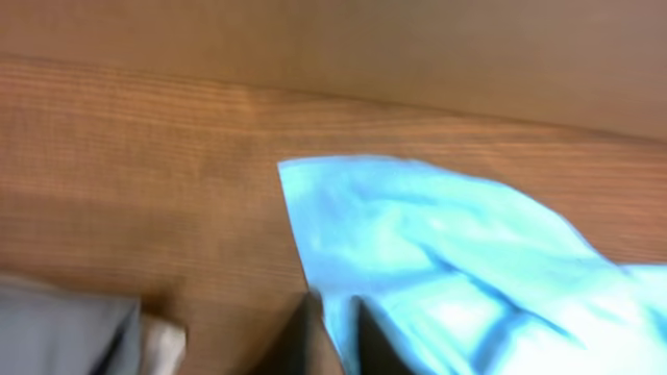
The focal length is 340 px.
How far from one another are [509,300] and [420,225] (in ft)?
0.23

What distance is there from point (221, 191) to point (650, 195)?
312 mm

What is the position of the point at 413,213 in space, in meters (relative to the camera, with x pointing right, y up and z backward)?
(0.053, -0.016, -0.228)

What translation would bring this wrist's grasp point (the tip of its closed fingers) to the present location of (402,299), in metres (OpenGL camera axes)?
(0.044, -0.036, -0.118)

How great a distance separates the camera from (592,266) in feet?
0.73

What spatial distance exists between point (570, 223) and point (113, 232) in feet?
1.04

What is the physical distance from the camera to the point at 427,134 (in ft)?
0.85

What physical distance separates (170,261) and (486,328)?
0.677ft

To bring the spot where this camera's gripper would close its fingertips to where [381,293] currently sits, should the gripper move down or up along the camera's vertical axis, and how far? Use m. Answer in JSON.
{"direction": "down", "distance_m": 0.033}

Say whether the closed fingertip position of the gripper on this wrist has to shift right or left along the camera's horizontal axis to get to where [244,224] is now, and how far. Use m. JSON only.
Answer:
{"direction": "left", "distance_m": 0.061}

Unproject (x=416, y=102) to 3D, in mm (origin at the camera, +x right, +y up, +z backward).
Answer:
(63, 67, -262)

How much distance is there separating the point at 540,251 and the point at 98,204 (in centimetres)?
30.4

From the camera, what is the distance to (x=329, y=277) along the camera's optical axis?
0.721ft

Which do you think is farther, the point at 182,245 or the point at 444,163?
the point at 444,163

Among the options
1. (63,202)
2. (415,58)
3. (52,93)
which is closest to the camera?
(415,58)

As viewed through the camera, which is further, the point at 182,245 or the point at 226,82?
the point at 226,82

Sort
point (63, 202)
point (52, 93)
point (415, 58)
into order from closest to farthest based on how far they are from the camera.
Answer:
point (415, 58)
point (63, 202)
point (52, 93)

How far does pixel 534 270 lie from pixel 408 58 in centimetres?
15.7

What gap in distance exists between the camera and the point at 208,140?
253 mm

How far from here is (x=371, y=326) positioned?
7.5 centimetres

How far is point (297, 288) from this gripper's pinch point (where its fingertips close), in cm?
13.0

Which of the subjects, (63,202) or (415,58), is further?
(63,202)

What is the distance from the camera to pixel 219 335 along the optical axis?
210mm

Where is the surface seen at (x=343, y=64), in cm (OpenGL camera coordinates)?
(0.6, 8.4, -22.8)

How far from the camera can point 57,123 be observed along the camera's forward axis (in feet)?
0.84

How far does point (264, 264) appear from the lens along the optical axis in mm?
224

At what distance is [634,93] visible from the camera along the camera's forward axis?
215 mm
